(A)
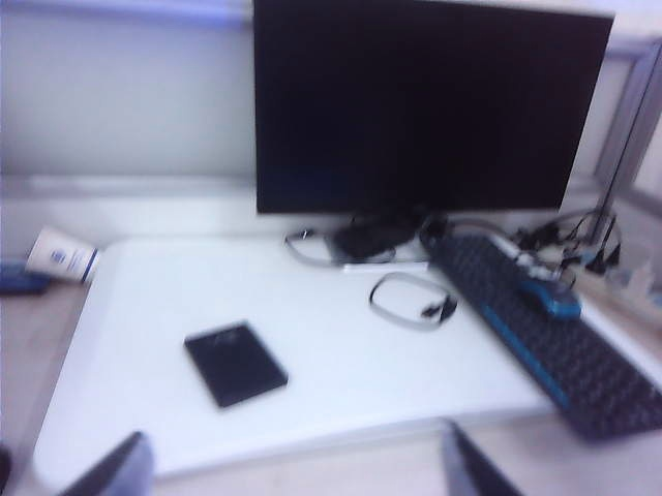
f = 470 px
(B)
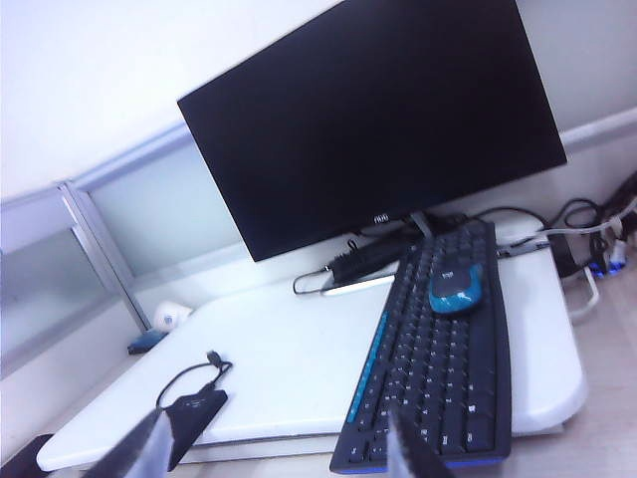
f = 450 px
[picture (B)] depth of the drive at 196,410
55.1 cm.
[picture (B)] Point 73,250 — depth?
106.8 cm.
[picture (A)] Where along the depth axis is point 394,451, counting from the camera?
53.1 cm.
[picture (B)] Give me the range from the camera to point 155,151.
96.1 cm.
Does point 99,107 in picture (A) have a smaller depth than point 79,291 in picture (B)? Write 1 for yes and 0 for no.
1
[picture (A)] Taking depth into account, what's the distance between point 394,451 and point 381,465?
2.6 cm.
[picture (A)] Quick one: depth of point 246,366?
53.2 cm.
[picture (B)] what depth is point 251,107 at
74.3 cm.
